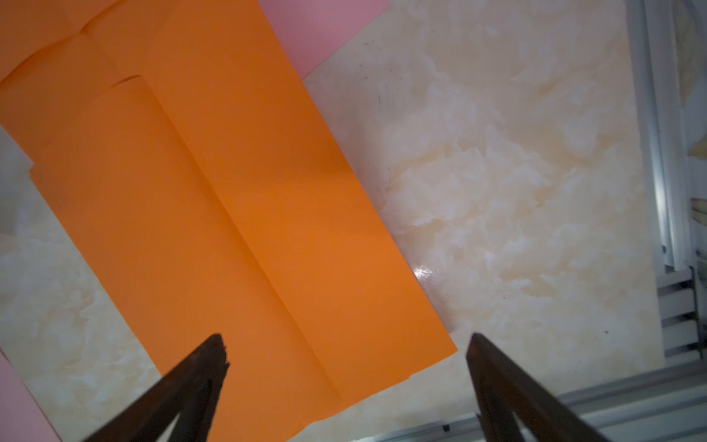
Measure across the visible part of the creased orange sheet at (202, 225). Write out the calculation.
Actual size: about 23.4 cm
Edges: (102, 283), (337, 147)
Apparent size = sqrt((337 - 102)^2 + (283 - 147)^2) = 272 px
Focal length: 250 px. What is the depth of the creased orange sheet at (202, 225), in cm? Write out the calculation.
Distance = focal length * actual size / apparent size = 250 * 23.4 / 272 = 21.5 cm
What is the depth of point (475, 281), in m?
0.21
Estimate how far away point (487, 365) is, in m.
0.08
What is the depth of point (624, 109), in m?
0.18
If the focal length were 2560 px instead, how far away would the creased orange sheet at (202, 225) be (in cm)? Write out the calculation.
Distance = focal length * actual size / apparent size = 2560 * 23.4 / 272 = 220.2 cm
